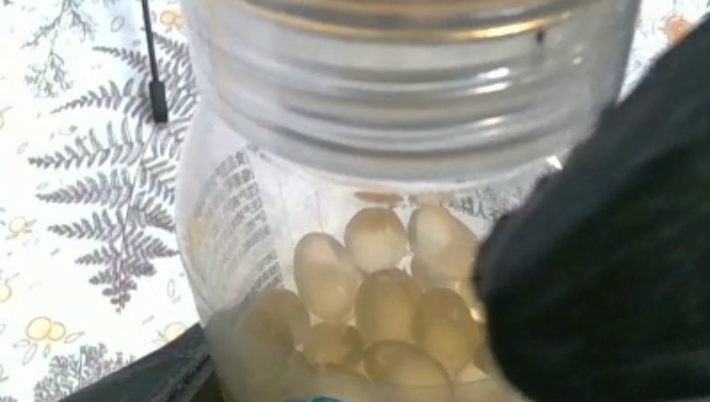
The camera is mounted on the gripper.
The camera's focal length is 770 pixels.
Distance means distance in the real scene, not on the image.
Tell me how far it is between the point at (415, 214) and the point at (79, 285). about 33.0 cm
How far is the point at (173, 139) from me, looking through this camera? about 40.8 cm
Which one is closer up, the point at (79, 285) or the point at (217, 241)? the point at (217, 241)
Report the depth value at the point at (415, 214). about 7.2 cm
